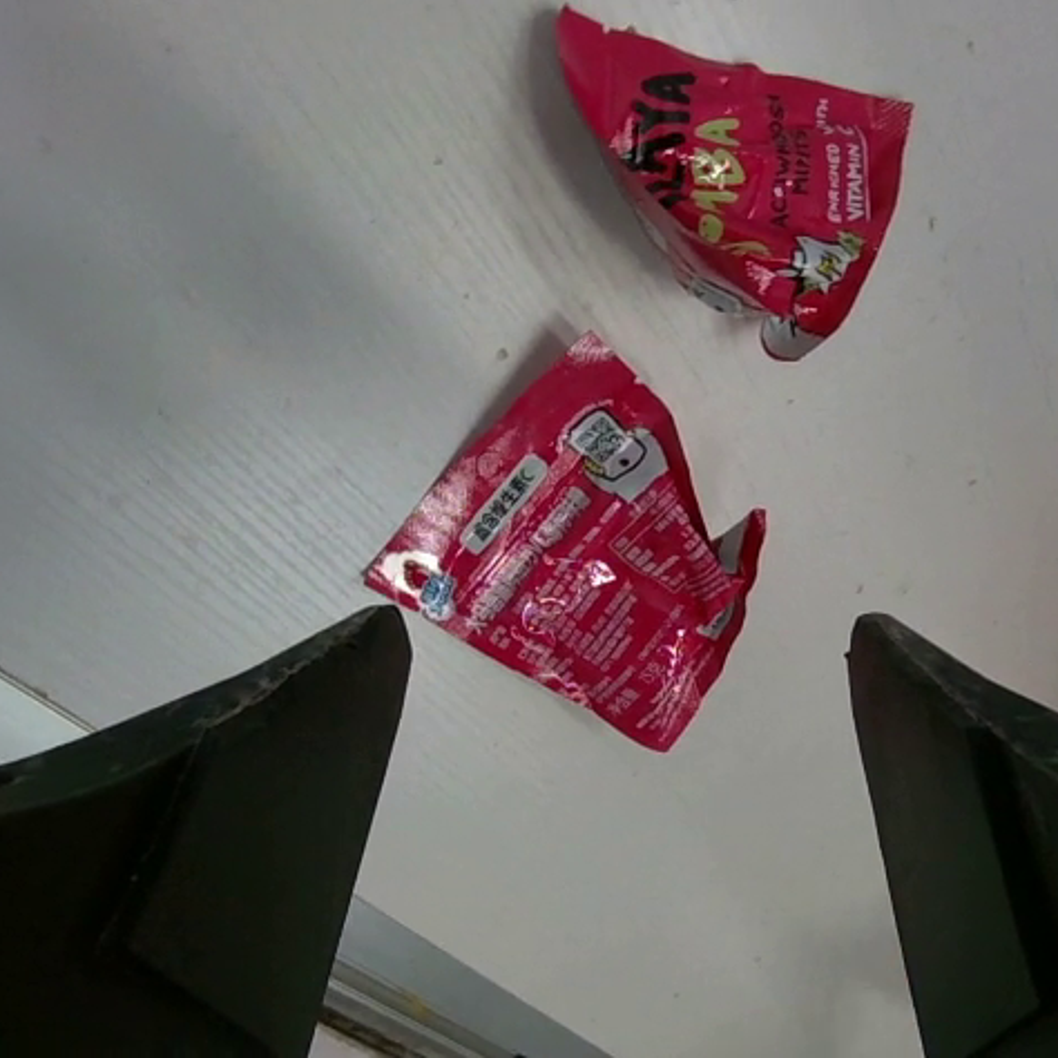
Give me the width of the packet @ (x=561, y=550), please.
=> About 9.2 cm.
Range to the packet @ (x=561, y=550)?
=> About 23.9 cm.
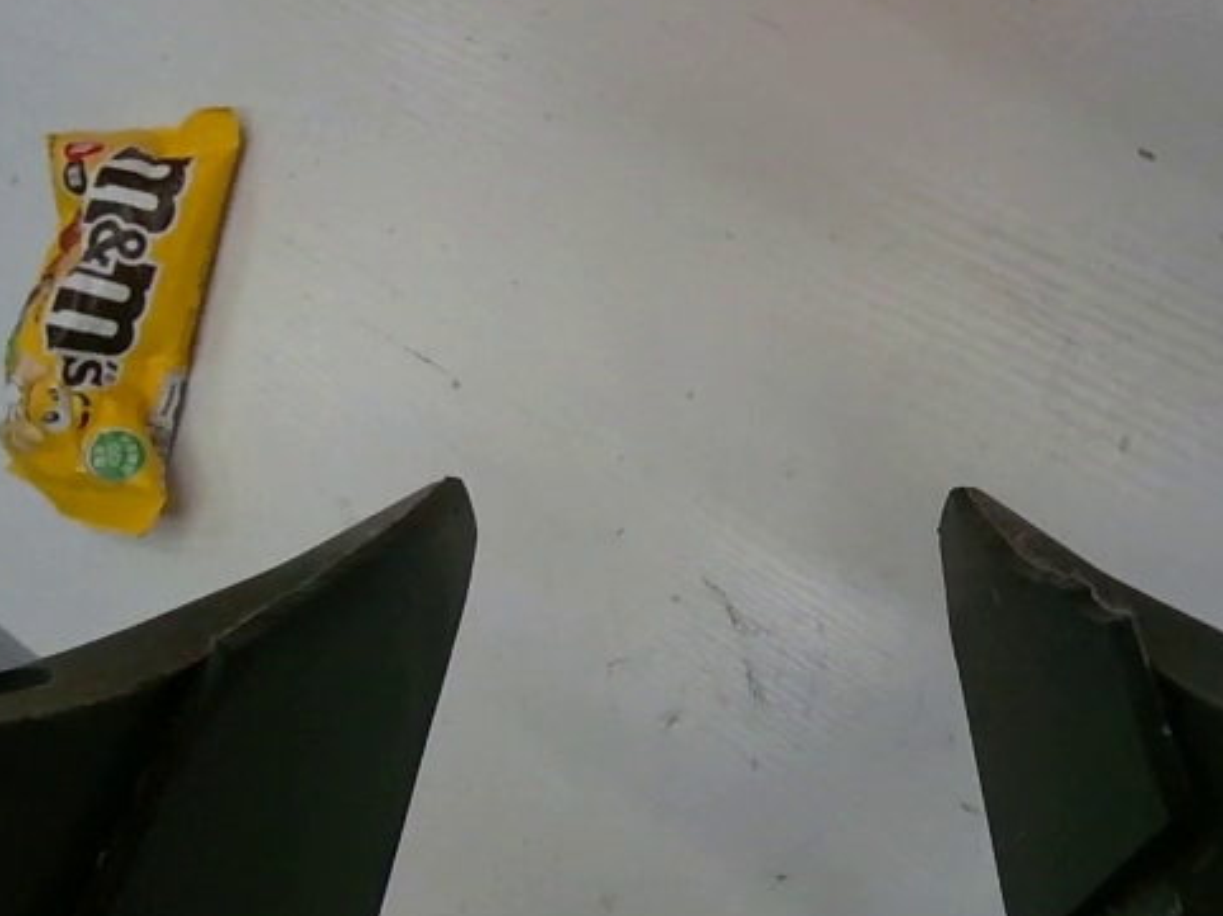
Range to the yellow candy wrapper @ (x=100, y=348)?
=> About 29.7 cm.
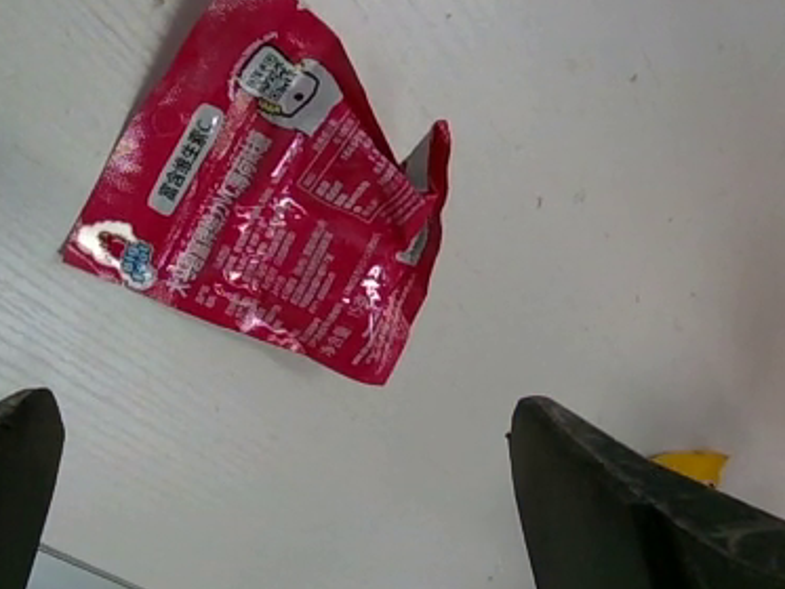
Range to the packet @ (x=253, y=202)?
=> About 22.5 cm.
